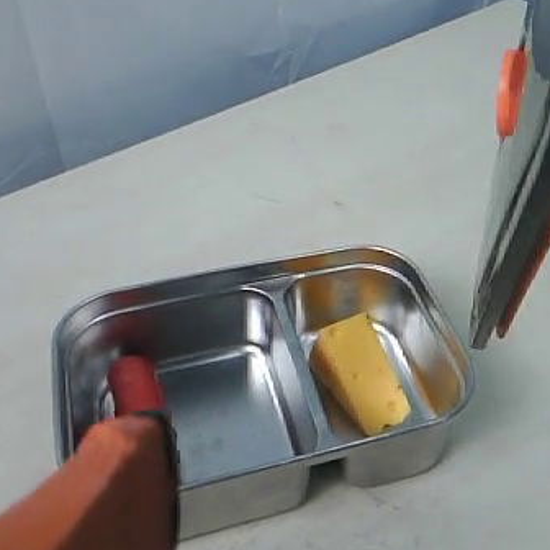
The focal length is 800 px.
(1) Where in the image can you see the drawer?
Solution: Drawer not found
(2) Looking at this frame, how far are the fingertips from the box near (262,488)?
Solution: 11.9 inches
